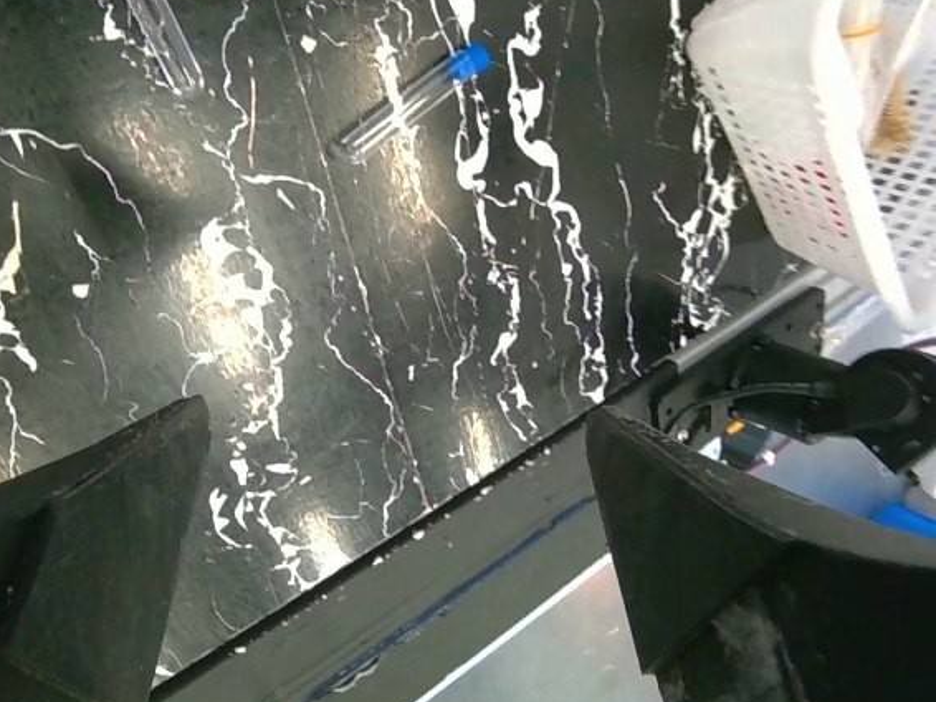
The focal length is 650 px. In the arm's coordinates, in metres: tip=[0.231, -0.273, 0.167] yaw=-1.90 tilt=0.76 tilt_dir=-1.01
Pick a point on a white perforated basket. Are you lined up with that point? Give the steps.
White perforated basket: at (857, 214)
Spot straight below the gripper: (217, 283)
Gap right in the image ≈ 0.305 m
Gap up in the image ≈ 0.027 m
Image right, in the arm's axes = (cos(yaw), sin(yaw)) = (cos(-1.90), sin(-1.90)) = (-0.323, -0.946)
Image up, in the arm's axes = (-sin(yaw), cos(yaw)) = (0.946, -0.323)
Move = gap right × image right + gap up × image up = 0.305 × (-0.323, -0.946) + 0.027 × (0.946, -0.323) = (-0.073, -0.297) m
New position = tip + move = (0.231, -0.273) + (-0.073, -0.297) = (0.158, -0.570) m
Length of the move = √((-0.073)² + (-0.297)²) = 0.306 m
Lined up (within 0.02 m)? 0.306 ≥ 0.02, so no
